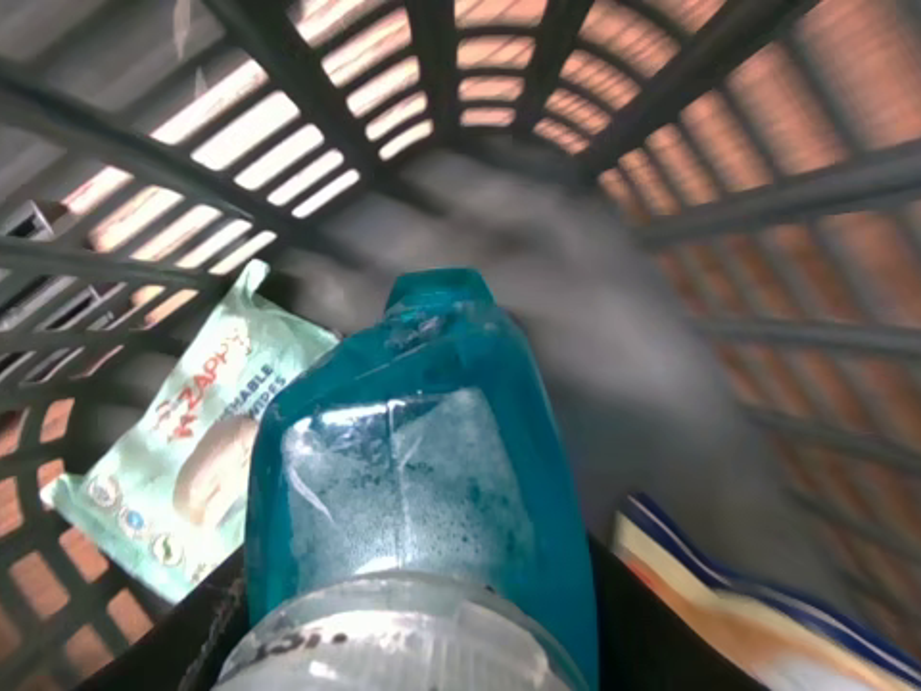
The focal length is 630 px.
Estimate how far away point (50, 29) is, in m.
0.084
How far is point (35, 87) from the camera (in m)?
0.092
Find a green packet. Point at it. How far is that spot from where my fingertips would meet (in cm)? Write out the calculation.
Where the fingertips would meet: at (403, 567), depth ≈ 9.5 cm
Green packet: at (156, 501), depth ≈ 21.9 cm
Ahead = object depth − fingertip depth = 21.9 − 9.5 = 12.4 cm
Right of the fingertips ≈ -8.9 cm
Down from the fingertips ≈ 2.1 cm
Distance = √(ahead² + right² + down²) = √(12.4² + (-8.9)² + 2.1²) = 15.4 cm
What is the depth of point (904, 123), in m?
0.091
